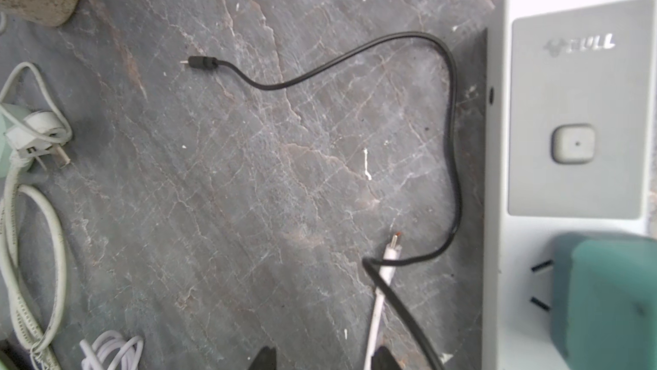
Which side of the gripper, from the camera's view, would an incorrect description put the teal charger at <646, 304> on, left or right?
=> left
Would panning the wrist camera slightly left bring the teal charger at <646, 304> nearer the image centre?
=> no
